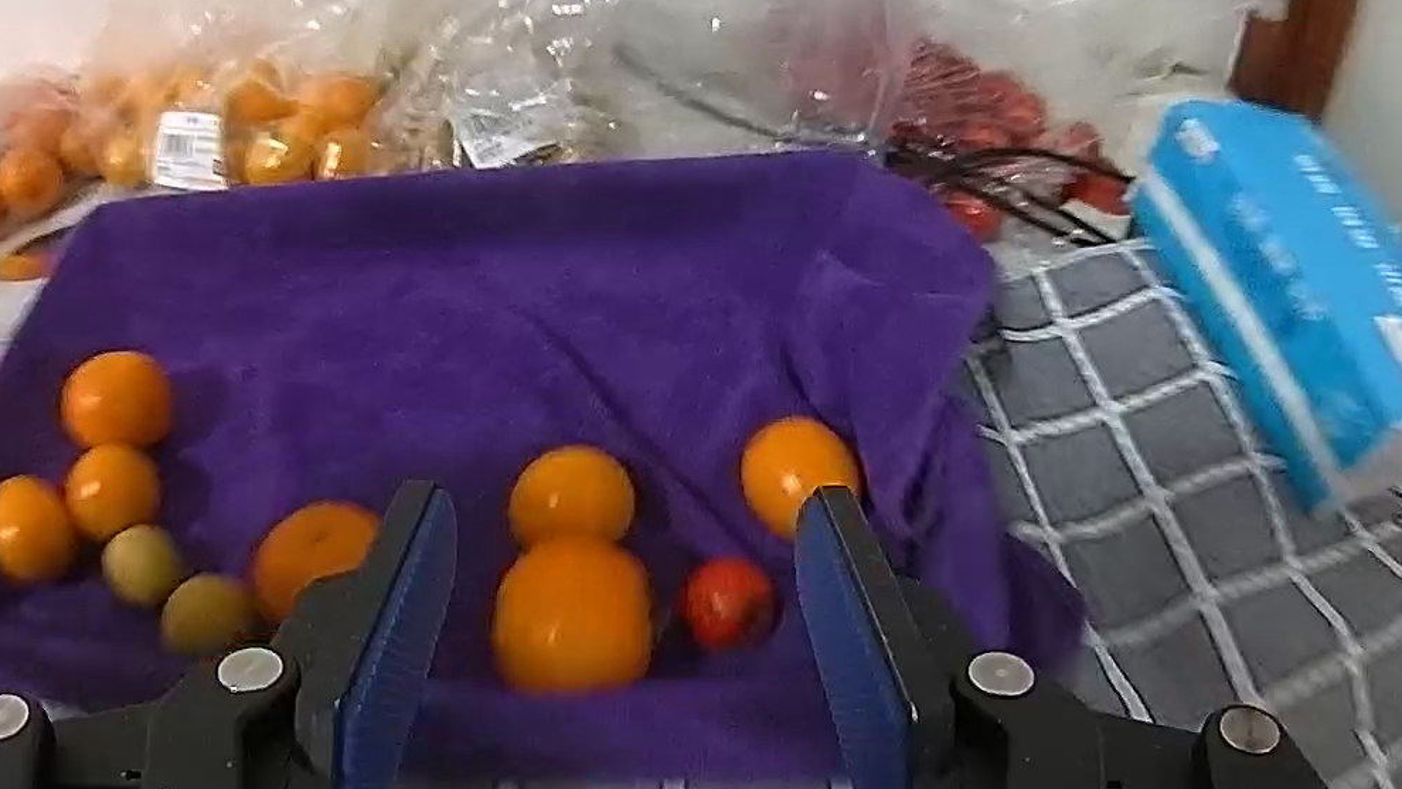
**Question:** Which is further into the scene, the small red fruit at (722,601) or the purple towel?
**Answer:** Probably the purple towel.

**Question:** How far are the blue tissue pack at (1360,370) and the small red fruit at (722,601) from each other (m)?
**Answer:** 0.208 meters

**Question:** What's the straight distance from the purple towel at (344,337) over to the smooth oval orange at (793,459) (m)?
**Answer:** About 0.173 meters apart.

**Question:** To grasp the small red fruit at (722,601), what opening width is needed (m)?
**Answer:** Looks like 0.024 meters.

**Question:** Checking: how far is the blue tissue pack from my camera right now (m)?
**Answer:** That's 0.196 meters.

